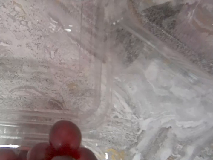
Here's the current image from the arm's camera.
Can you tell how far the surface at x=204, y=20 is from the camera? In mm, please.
193 mm from the camera.
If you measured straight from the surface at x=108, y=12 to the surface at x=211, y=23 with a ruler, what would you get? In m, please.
0.08 m or so.
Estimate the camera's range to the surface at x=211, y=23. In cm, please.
The depth is 19 cm.
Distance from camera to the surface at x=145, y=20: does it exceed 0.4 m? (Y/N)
N
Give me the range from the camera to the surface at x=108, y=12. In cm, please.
Its depth is about 17 cm.
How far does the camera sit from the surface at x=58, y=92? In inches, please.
It's roughly 7 in from the lens.
